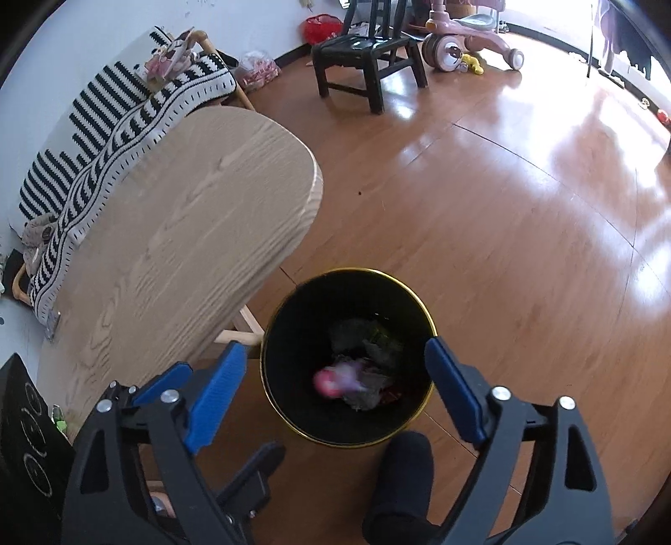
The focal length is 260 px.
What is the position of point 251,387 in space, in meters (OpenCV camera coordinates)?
(-0.215, 0.282, 0.579)

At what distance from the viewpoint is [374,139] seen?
2.662ft

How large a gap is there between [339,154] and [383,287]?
2.063ft

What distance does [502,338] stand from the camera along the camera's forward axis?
46.0 cm

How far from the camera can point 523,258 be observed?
1.672 ft

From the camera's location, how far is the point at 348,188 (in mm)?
744

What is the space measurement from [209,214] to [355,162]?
0.673m

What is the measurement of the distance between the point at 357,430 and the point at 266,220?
32.2 cm

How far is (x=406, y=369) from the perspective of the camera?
471 mm

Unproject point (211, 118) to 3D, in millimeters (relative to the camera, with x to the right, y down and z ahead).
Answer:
(-214, -268, 341)

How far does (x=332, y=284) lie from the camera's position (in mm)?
388

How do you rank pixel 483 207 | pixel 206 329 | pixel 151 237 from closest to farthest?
pixel 206 329 < pixel 151 237 < pixel 483 207

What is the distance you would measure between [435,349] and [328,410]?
37.4 centimetres

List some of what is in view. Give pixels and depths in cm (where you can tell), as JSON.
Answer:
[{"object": "striped-blanket sofa", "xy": [105, 126]}, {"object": "light wooden table", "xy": [189, 210], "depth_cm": 23.4}]

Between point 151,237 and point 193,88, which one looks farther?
point 193,88

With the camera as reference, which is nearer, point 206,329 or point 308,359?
point 206,329

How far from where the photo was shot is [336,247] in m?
0.671

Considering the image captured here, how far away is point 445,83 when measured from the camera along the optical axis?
0.880m
